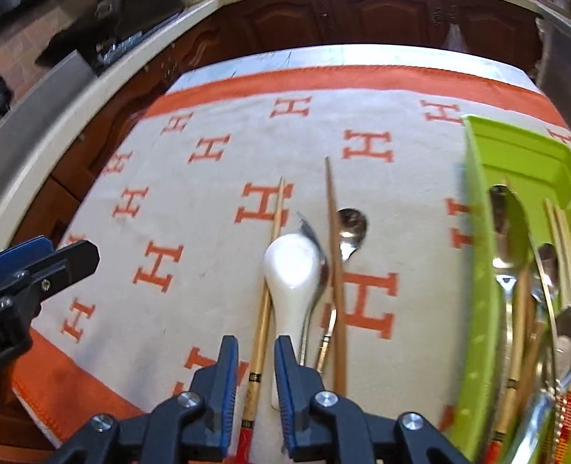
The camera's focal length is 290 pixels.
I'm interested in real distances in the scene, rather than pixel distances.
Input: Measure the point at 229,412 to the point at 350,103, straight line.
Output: 31.4 cm
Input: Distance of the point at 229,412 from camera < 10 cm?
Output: yes
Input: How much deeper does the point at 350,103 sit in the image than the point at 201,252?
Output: 6.6 cm
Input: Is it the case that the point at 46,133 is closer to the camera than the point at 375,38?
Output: yes
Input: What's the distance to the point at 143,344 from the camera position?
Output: 19.4 cm
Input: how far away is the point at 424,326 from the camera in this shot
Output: 15.6 cm
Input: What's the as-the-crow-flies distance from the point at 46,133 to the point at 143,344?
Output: 44.6 cm
